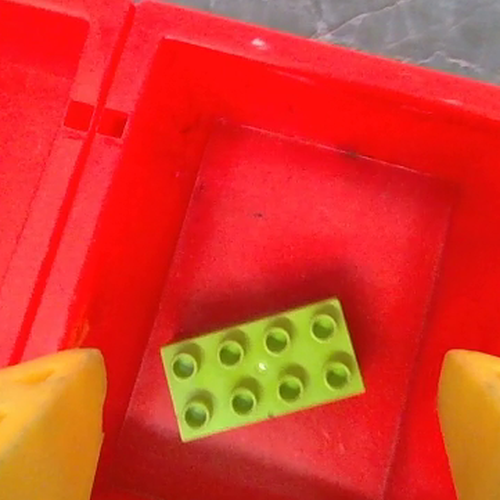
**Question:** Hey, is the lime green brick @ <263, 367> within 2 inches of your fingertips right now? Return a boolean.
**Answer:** false

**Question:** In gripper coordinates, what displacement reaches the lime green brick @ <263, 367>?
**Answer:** 0.3 centimeters to the left, 6.4 centimeters down, 6.5 centimeters forward

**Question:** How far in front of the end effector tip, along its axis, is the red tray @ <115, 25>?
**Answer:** 7.7 centimeters

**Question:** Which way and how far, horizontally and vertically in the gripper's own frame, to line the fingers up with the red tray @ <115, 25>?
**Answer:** 4.2 centimeters to the left, 4.5 centimeters up

